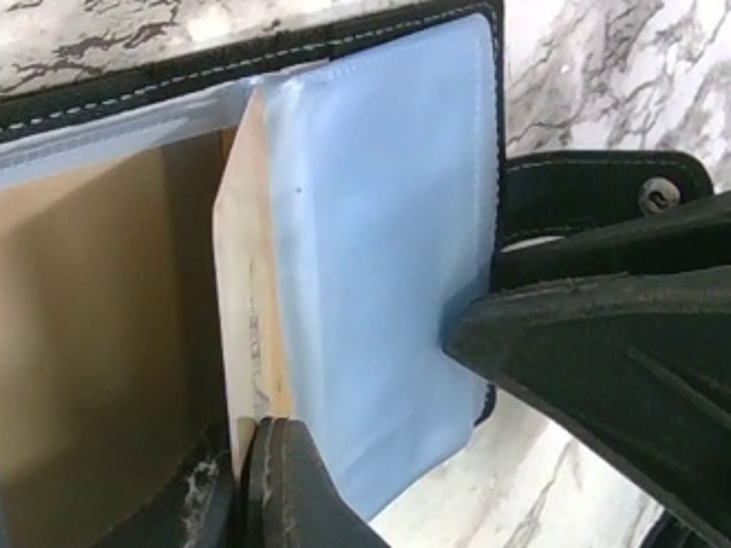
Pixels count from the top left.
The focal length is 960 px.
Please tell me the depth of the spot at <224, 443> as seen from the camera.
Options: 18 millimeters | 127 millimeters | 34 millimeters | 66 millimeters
127 millimeters
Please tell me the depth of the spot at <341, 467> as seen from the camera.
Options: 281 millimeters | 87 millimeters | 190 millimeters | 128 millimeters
190 millimeters
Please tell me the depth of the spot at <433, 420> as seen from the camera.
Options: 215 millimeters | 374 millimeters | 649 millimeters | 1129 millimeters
215 millimeters
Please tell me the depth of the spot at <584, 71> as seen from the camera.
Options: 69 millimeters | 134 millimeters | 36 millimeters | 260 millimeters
260 millimeters
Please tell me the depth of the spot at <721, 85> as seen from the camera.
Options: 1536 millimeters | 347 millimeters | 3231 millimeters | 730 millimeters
347 millimeters
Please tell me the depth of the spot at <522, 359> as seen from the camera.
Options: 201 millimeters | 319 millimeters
201 millimeters
